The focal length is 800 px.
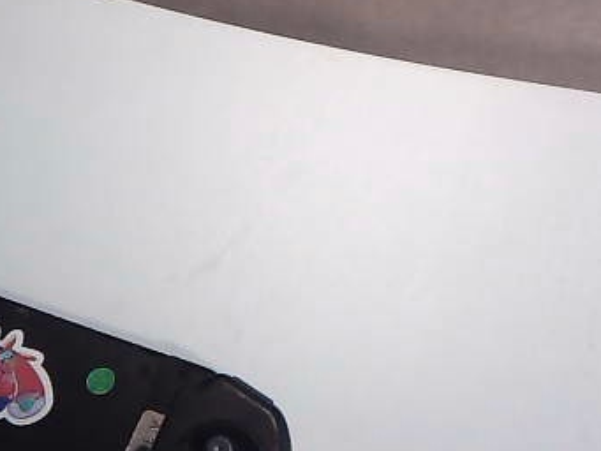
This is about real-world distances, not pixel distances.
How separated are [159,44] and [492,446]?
0.753 feet

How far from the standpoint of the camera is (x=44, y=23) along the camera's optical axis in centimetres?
38.6

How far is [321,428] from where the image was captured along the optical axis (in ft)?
0.981

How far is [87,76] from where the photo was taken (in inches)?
14.64

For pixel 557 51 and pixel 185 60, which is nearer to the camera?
pixel 185 60

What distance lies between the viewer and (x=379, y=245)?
331 millimetres

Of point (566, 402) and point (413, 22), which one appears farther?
point (413, 22)

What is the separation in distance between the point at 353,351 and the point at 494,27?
1045 mm

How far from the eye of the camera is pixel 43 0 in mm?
392

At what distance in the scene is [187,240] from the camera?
1.093 feet

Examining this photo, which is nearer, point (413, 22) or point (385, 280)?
point (385, 280)

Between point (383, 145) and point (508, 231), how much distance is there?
64 mm

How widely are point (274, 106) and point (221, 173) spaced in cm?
4.2

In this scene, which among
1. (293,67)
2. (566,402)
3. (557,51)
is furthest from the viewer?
(557,51)

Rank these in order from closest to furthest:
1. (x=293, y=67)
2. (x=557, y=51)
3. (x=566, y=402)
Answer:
1. (x=566, y=402)
2. (x=293, y=67)
3. (x=557, y=51)

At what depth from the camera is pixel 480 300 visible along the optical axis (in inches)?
12.64

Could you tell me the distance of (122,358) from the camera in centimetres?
28.0

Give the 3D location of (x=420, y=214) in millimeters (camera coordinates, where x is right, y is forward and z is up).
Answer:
(50, 338, 5)

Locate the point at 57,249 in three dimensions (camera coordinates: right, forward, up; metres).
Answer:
(-0.102, 0.332, -0.010)

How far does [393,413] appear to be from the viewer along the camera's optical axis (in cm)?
30.1

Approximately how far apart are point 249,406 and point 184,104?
15.8cm

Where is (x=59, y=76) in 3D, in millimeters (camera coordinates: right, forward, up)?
(-115, 372, 71)

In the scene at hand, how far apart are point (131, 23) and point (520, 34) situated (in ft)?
3.202
